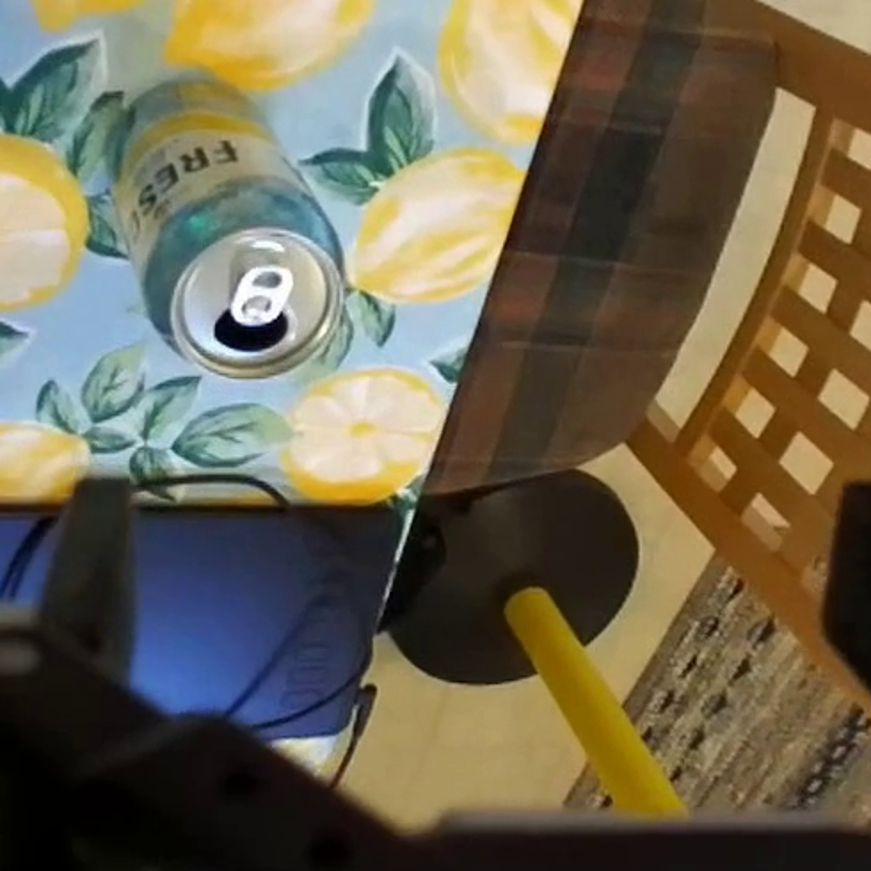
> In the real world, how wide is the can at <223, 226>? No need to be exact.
about 6 cm
